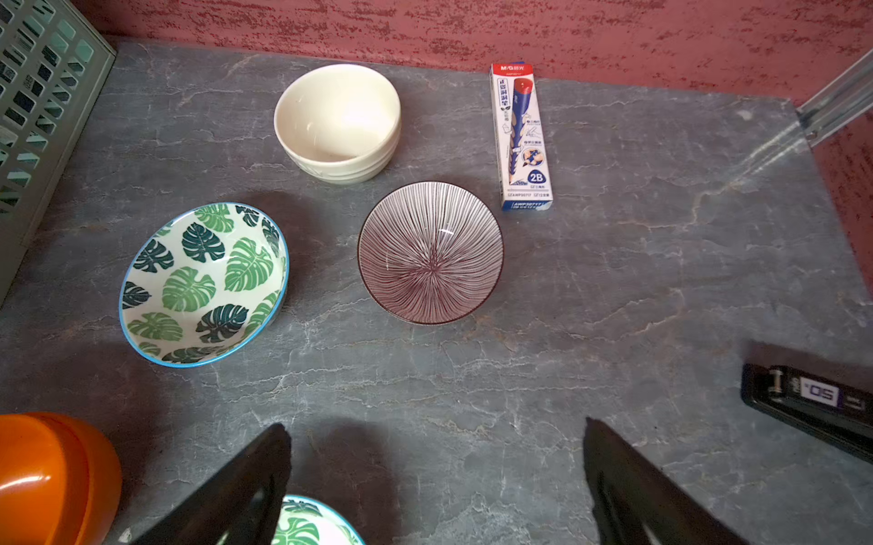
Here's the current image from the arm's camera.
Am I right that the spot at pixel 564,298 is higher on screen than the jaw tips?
Yes.

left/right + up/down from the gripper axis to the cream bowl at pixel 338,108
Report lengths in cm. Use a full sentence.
The in-plane displacement from the gripper axis to the cream bowl at pixel 338,108 amounts to 10.0 cm to the left and 8.4 cm up.

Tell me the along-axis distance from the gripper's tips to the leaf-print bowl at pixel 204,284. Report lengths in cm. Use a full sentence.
The axial distance from the jaws to the leaf-print bowl at pixel 204,284 is 17.3 cm.

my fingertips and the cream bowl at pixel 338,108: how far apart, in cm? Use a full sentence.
The distance from the fingertips to the cream bowl at pixel 338,108 is 31.9 cm.

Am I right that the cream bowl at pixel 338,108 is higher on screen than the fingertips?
Yes.

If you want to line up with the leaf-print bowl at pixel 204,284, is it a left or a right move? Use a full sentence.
To center on the leaf-print bowl at pixel 204,284, the arm must translate left.

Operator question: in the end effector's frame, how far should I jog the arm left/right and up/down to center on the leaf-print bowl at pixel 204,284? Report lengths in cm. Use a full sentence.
To line the gripper up with the leaf-print bowl at pixel 204,284 in its own frame, it should move 20.4 cm to the left and 4.7 cm down.

